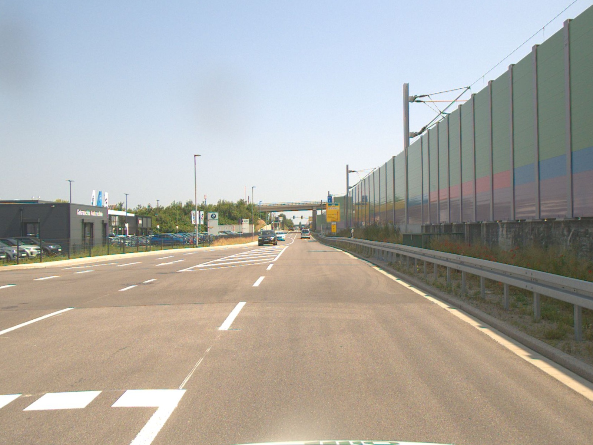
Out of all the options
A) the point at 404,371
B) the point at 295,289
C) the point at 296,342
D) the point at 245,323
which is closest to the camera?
the point at 404,371

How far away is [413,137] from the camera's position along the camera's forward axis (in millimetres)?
37466

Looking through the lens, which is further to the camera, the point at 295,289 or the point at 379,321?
the point at 295,289

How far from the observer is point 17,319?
407 inches

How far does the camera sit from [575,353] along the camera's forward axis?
6647 millimetres

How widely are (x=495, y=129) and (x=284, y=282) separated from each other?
9.33 m

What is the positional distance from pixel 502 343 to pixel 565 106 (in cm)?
915

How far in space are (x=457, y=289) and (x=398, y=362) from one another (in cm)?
725

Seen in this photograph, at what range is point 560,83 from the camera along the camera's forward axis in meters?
14.9

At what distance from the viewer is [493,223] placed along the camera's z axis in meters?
19.4

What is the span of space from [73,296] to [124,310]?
11.1 feet

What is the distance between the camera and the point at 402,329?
28.2ft

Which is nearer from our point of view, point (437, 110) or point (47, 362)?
point (47, 362)

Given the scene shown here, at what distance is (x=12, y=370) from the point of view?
655 cm

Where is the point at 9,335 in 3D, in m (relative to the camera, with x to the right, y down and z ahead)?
(-4.18, 1.56, 8.90)

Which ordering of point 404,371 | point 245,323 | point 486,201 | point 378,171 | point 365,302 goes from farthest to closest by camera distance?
point 378,171, point 486,201, point 365,302, point 245,323, point 404,371

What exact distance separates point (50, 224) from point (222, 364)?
47.0 m

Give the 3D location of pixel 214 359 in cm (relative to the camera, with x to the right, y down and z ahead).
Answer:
(-90, 145, 669)

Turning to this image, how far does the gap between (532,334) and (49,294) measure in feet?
37.0

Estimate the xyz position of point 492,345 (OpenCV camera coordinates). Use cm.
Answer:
(244, 145, 736)

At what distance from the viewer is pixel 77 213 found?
50.9 m

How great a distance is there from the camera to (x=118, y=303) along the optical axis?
480 inches

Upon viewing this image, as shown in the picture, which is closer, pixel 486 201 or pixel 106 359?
pixel 106 359
